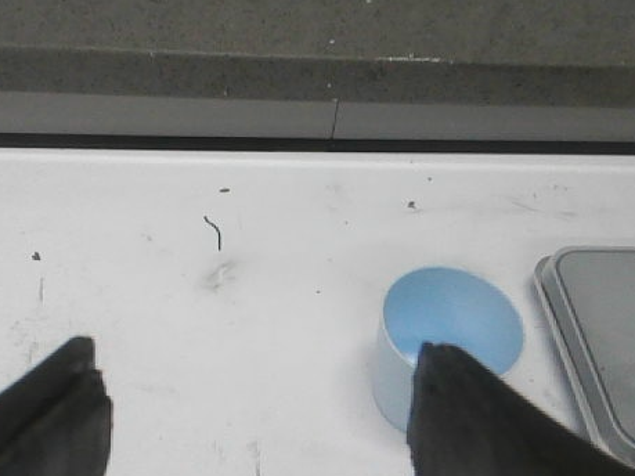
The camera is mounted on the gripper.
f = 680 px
Estimate the distance from the camera to the surface at (21, 240). Answer: That's 46.7 cm.
Is the surface at (303, 280) less than 20 cm from the camera? (Y/N) Answer: N.
Which is nearer in depth, the surface at (353, 437) or the surface at (323, 220)? Answer: It looks like the surface at (353, 437) is nearer.
